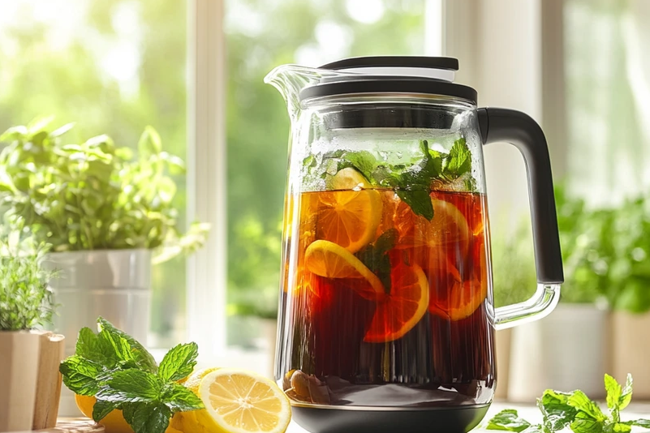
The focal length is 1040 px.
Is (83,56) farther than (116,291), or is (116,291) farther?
(83,56)

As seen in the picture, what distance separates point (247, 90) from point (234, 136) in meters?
0.53

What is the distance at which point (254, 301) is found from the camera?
1695 mm

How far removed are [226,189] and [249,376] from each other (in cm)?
69

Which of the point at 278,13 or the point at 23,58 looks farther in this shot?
the point at 23,58

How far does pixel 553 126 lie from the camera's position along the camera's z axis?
2.04 m

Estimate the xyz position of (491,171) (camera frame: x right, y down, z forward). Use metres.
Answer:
(0.32, -0.09, 2.03)

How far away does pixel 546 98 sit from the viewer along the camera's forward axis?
2011mm

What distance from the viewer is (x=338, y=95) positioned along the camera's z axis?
1.01 metres

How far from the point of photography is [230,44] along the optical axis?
2484mm

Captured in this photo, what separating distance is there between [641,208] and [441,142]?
96 centimetres

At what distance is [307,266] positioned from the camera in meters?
1.00

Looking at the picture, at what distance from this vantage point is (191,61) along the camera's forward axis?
5.46ft

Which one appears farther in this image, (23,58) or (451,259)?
(23,58)

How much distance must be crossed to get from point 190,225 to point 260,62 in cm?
137

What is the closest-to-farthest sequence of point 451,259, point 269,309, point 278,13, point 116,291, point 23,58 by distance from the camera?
point 451,259 → point 116,291 → point 269,309 → point 278,13 → point 23,58

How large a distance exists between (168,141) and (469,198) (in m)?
1.25

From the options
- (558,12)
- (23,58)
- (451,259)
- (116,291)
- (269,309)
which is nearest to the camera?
(451,259)

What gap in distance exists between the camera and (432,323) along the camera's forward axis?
3.16ft

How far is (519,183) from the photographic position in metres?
1.98

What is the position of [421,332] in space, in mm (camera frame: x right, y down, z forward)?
(88, 106, 955)

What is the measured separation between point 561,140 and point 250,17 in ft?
3.34

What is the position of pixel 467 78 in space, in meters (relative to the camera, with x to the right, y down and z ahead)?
(0.28, -0.27, 2.06)
